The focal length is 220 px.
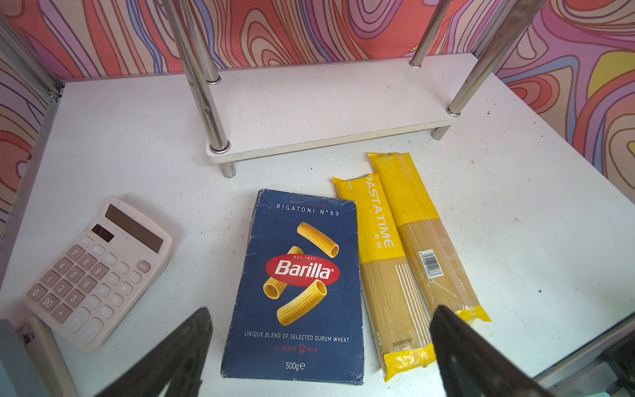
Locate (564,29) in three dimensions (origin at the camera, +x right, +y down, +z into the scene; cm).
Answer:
(64.0, -40.4, 58.0)

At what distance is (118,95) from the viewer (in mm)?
459

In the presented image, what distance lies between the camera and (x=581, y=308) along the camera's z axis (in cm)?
35.8

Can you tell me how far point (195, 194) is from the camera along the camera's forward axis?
0.371 m

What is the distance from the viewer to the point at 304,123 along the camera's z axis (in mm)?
391

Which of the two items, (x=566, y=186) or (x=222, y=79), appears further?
(x=566, y=186)

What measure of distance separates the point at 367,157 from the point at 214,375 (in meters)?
0.403

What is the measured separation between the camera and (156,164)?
1.280 ft

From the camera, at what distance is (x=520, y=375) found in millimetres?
61

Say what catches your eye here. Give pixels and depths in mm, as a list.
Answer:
- rigatoni box (295, 275): 259 mm
- table (137, 137): 413 mm
- calculator (96, 271): 279 mm

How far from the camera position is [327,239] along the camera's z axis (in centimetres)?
29.1

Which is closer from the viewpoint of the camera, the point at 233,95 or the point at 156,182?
the point at 156,182

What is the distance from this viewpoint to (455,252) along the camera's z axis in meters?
0.355

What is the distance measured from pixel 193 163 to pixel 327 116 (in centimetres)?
25.6

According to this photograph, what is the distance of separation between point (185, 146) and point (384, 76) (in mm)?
436

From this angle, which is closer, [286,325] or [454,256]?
[286,325]

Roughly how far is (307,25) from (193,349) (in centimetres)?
66.1

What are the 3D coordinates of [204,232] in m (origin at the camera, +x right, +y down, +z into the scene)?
(-0.178, 0.054, 0.341)
